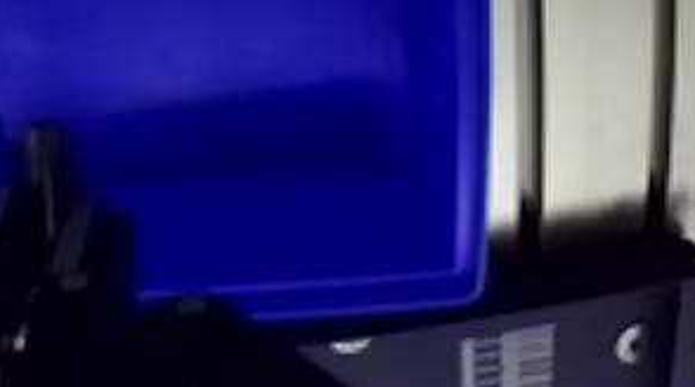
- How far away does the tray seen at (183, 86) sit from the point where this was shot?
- 28.0 centimeters
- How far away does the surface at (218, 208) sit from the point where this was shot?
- 27.0 centimeters
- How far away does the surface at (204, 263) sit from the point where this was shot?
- 24.4 centimeters
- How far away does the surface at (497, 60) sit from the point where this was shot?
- 29.2 centimeters
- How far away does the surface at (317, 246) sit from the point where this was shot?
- 25.3 centimeters
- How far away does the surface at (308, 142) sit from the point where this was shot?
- 29.1 centimeters
